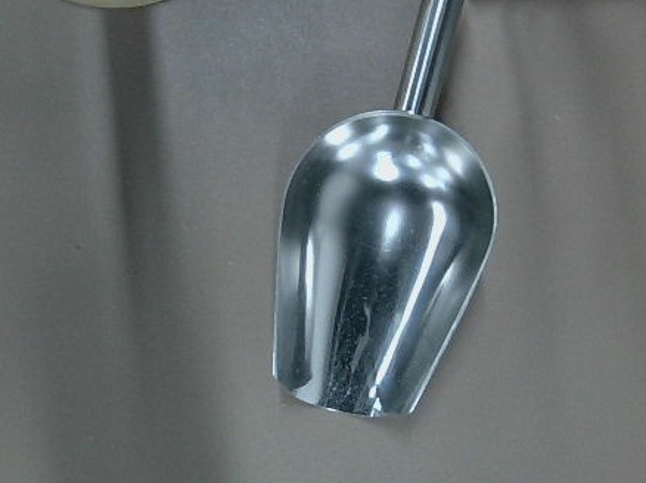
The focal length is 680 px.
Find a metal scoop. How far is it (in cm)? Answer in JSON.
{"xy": [379, 281], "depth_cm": 31.8}
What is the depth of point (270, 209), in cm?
34.8
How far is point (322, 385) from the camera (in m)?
0.332
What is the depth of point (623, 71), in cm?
35.0
